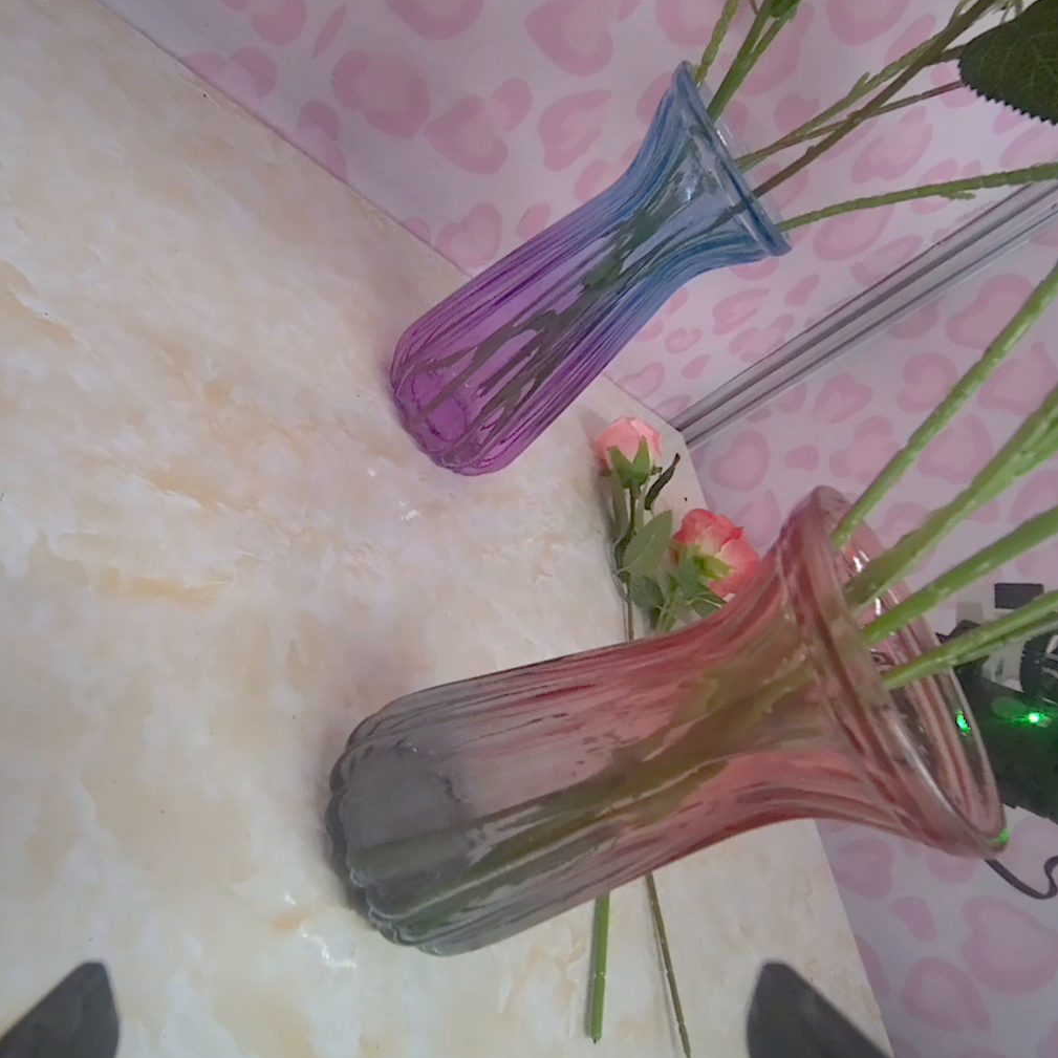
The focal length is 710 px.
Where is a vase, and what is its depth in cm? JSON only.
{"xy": [497, 359], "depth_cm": 41.6}
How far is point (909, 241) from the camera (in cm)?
70.7
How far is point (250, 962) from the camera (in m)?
0.26
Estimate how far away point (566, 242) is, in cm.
38.8
